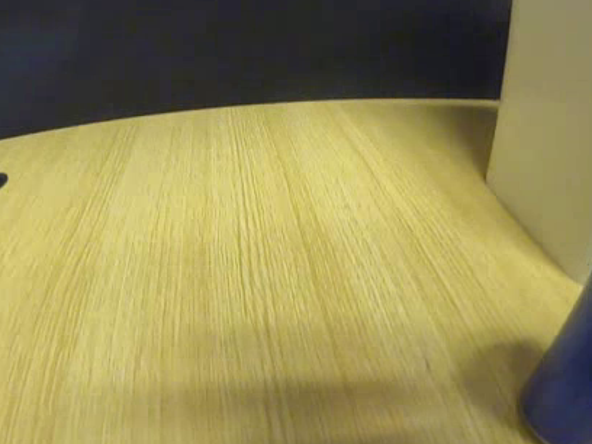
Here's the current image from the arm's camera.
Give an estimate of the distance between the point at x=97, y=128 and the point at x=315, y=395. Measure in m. 0.362
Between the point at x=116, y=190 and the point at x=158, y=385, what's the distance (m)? 0.187
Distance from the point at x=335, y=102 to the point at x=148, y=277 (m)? 0.292
